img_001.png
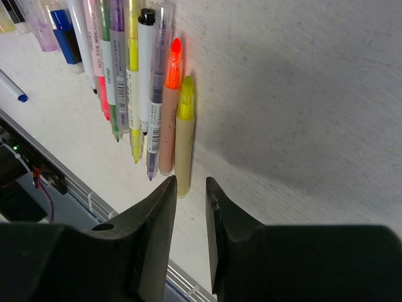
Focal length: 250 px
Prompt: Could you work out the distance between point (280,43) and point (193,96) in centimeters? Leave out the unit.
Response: 6

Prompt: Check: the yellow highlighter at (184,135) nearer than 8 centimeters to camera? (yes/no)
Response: No.

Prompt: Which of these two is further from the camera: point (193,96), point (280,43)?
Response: point (193,96)

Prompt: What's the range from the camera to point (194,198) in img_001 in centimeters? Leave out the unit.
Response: 21

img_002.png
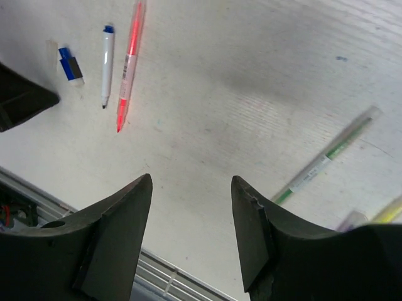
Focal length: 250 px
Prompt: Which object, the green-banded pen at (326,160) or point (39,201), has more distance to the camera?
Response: point (39,201)

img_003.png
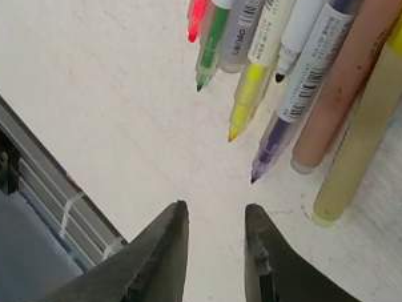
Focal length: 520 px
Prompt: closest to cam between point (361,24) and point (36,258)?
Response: point (361,24)

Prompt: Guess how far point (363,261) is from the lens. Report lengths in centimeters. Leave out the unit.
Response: 20

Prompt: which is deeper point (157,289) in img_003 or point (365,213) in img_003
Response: point (365,213) in img_003

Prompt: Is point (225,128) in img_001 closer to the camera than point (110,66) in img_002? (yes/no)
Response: Yes.

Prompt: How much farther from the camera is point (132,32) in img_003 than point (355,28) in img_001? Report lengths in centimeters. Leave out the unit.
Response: 16

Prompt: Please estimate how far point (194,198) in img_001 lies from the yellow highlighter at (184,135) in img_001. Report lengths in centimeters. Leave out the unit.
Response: 7

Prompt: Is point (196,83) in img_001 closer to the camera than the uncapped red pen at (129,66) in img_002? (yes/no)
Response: Yes.

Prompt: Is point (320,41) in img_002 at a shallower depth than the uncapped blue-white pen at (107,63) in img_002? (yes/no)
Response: Yes.

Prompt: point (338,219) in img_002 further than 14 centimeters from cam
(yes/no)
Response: Yes.

